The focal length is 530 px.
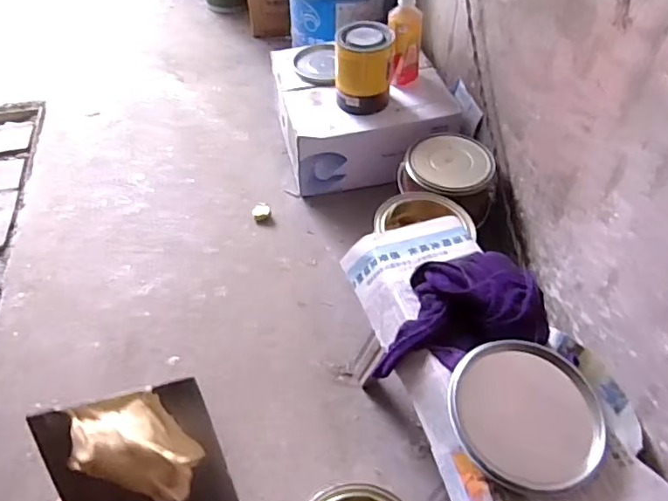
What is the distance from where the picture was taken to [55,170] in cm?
117.5

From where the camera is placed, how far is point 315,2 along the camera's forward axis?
4.160 feet

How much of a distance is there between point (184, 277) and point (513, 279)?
60.2cm

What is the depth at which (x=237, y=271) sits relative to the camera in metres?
1.016

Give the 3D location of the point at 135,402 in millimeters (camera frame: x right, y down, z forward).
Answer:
(-91, 69, 239)

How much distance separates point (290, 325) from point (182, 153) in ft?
1.755

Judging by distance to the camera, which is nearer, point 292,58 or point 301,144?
point 301,144

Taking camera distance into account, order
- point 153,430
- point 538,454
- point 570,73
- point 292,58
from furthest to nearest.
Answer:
point 292,58 > point 538,454 > point 570,73 > point 153,430

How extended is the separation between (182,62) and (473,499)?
1.408 m

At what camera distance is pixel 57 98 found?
4.532 feet

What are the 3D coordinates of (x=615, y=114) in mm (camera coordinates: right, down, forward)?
(352, -174, 693)

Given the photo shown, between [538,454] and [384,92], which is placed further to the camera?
[384,92]

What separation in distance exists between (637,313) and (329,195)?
0.605 m

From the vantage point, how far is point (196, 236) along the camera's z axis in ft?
3.490

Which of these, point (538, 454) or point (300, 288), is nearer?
point (538, 454)

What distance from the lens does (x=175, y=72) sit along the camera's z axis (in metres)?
1.498

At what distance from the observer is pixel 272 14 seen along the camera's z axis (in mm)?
1532

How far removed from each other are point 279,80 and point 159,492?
3.413ft

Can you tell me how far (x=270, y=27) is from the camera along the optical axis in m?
1.563

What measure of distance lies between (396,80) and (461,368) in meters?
0.696

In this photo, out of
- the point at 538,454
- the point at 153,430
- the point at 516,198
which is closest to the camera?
the point at 153,430

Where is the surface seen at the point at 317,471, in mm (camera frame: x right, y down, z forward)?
(-27, 310, 770)

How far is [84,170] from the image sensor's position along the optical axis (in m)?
1.176
